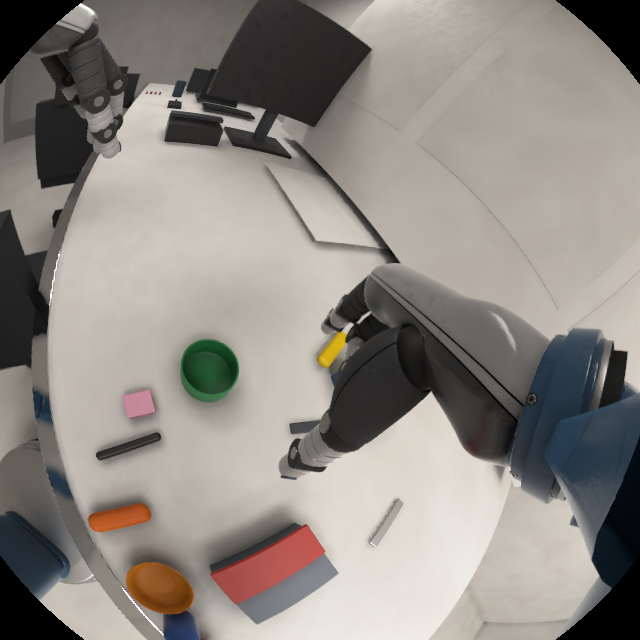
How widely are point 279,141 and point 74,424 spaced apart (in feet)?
5.70

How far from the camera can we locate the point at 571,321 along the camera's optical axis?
44.0 centimetres

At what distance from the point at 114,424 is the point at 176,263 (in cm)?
35.4

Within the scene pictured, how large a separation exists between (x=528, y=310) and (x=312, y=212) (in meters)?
0.83

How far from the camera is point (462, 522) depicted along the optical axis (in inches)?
17.98

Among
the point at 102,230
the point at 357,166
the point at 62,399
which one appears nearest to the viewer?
the point at 62,399

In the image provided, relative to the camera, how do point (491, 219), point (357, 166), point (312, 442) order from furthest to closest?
point (357, 166) > point (491, 219) > point (312, 442)

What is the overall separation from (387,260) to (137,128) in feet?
4.55

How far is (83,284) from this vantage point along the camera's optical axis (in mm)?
305

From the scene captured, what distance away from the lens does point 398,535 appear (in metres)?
0.37

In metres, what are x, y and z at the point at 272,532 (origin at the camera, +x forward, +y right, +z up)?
(0.280, -0.078, -0.351)

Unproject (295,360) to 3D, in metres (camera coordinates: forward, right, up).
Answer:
(0.496, -0.051, -0.085)

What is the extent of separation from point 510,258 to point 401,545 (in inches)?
33.75

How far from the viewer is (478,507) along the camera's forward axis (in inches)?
20.42

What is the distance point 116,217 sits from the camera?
411 mm

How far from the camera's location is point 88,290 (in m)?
0.31

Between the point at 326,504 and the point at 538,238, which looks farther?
the point at 538,238

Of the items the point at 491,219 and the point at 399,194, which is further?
the point at 399,194

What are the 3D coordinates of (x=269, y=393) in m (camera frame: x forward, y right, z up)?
(0.426, -0.094, -0.137)

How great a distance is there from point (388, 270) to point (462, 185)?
0.80m

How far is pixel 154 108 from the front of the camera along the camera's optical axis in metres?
0.81

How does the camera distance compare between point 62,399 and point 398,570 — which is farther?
point 398,570

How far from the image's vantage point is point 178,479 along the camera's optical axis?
26.1 centimetres
